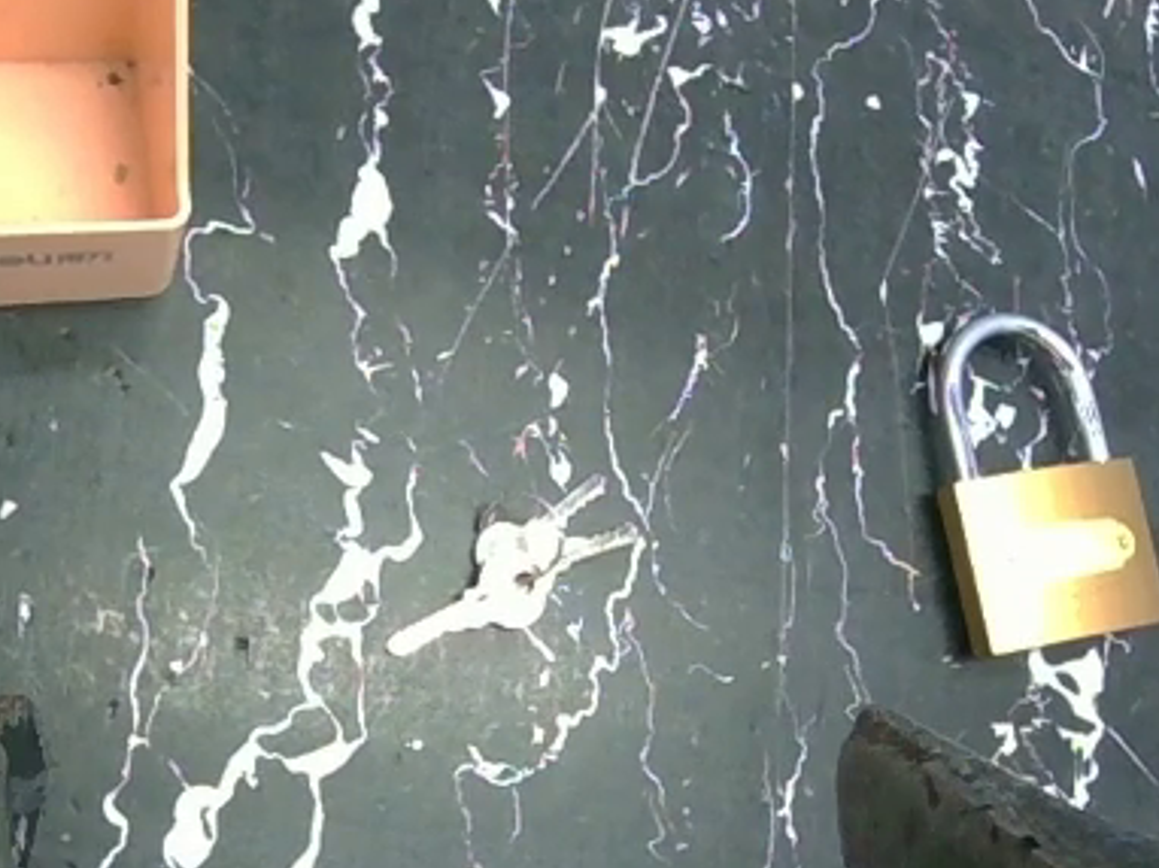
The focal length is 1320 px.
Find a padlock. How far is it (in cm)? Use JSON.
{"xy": [1051, 547], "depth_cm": 37.4}
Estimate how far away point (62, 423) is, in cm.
31.1
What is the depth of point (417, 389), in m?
0.340
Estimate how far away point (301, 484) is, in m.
0.327
